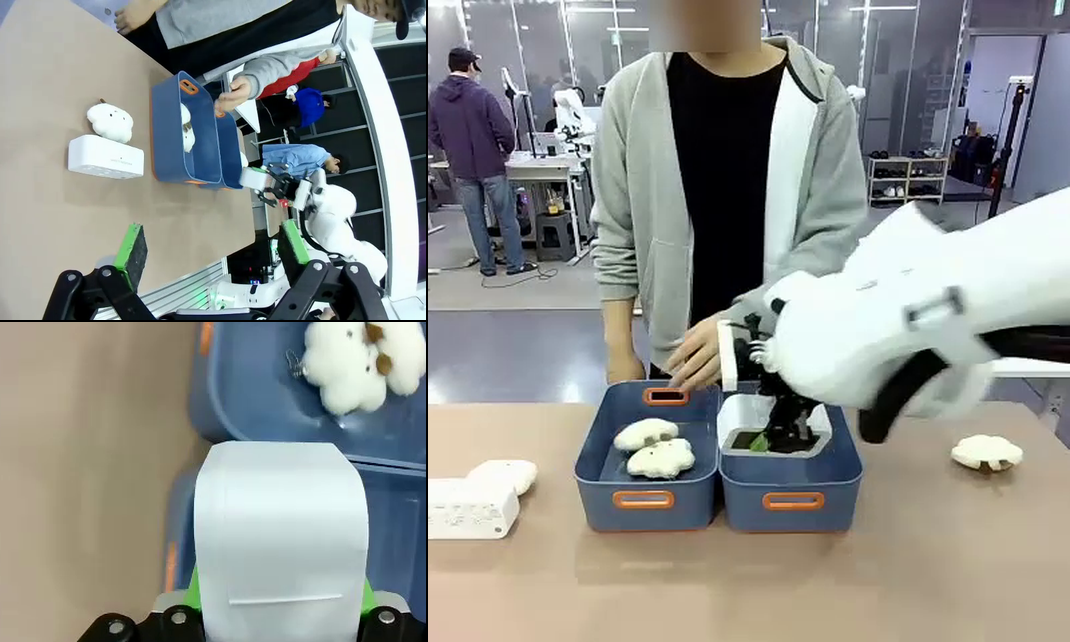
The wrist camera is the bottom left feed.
> Tell me the distance between the camera and the basket @ x=413, y=527. Roughly is fine. Tell me briefly.
360 millimetres from the camera.
> I need to know: is the point at x=73, y=385 nearer the camera than the clock @ x=281, y=527 is?
no
> Between the clock @ x=281, y=527 and the basket @ x=413, y=527, what's the distance? Roughly is fine. Tell me briefly.
Close to 325 millimetres.
> In this picture, how far from the camera is the point at x=334, y=340? Roughly is fine. Tell me briefly.
Maybe 287 millimetres.
> Give an estimate of the distance between the point at x=41, y=565 and the point at x=285, y=356. Roughly is fine. Tell me briefly.
About 263 millimetres, straight-line.
